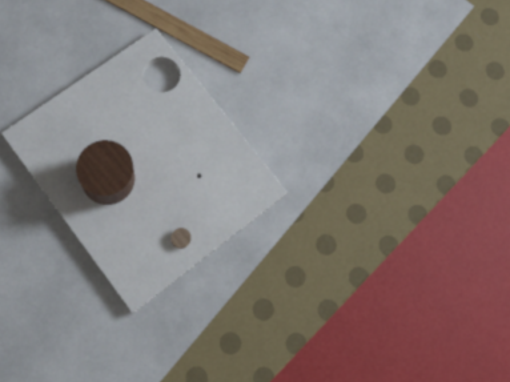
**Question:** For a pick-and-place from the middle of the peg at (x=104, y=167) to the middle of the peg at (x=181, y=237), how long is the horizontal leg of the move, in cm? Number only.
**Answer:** 8

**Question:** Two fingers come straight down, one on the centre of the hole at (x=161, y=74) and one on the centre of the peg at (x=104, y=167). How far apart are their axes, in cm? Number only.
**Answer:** 11

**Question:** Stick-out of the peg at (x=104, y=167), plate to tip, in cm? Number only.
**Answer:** 4

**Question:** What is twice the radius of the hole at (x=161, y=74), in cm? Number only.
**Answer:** 4

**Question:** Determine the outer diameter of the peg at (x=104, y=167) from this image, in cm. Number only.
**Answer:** 5

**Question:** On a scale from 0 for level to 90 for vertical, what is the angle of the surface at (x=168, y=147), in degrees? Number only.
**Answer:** 0

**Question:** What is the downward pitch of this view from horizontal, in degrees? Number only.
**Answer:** 77

